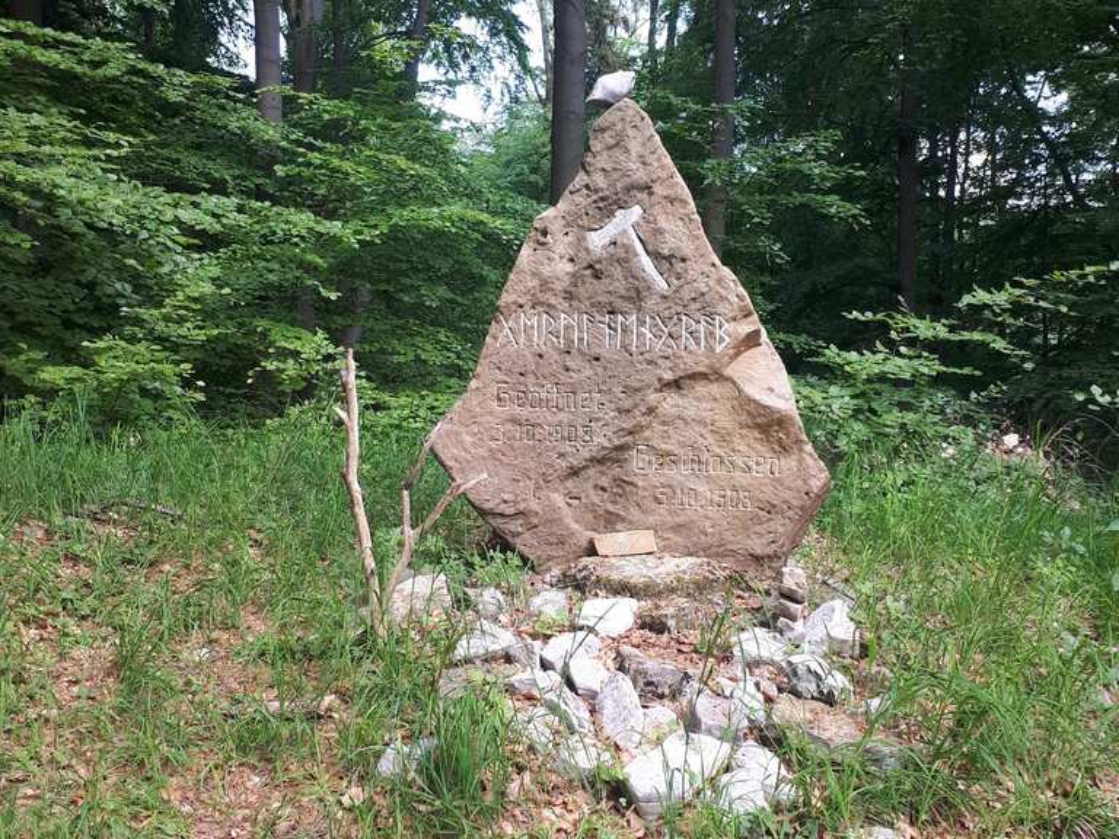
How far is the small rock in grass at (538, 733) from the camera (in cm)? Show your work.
Endpoints: (511, 725), (558, 725)
Actual size ≈ 14.4 cm
Size in the image = 558 - 511 = 47 px
Focal length ≈ 800 px
Depth = focal length * actual size / size in the image = 800 * 14.4 / 47 = 245.1 cm
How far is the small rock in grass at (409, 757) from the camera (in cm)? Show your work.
Endpoints: (377, 762), (431, 754)
Actual size ≈ 15.3 cm
Size in the image = sqrt((431 - 377)^2 + (762 - 754)^2) = 55 px
Depth = focal length * actual size / size in the image = 800 * 15.3 / 55 = 222.5 cm
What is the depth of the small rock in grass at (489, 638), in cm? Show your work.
Endpoints: (454, 649), (519, 640)
Actual size ≈ 23.5 cm
Size in the image = sqrt((519 - 454)^2 + (649 - 640)^2) = 66 px
Depth = focal length * actual size / size in the image = 800 * 23.5 / 66 = 284.8 cm
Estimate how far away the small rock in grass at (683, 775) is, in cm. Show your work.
Endpoints: (631, 799), (729, 743)
Actual size ≈ 31.6 cm
Size in the image = sqrt((729 - 631)^2 + (799 - 743)^2) = 113 px
Depth = focal length * actual size / size in the image = 800 * 31.6 / 113 = 223.7 cm
